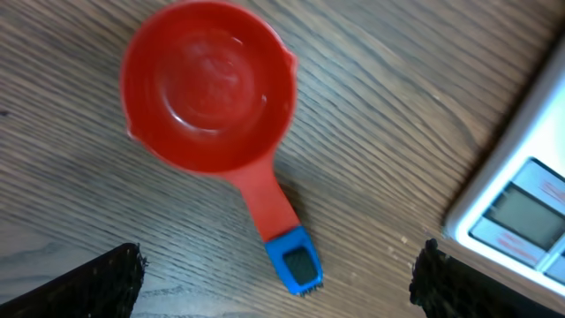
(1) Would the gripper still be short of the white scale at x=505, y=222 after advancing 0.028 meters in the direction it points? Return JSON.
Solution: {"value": true}
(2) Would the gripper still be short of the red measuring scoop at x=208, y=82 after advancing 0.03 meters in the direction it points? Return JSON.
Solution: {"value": true}
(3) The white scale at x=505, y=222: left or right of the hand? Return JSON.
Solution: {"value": "right"}
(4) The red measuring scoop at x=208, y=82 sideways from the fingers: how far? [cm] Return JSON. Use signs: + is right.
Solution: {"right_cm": -3.2}
